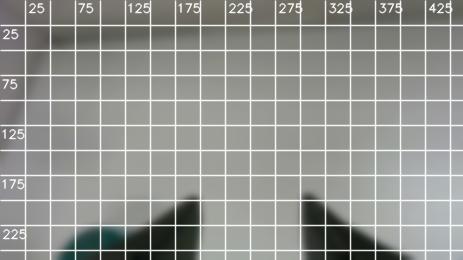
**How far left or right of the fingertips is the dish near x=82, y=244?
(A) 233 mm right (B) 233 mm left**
B

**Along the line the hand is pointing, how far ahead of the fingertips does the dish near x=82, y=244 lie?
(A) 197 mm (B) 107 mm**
B

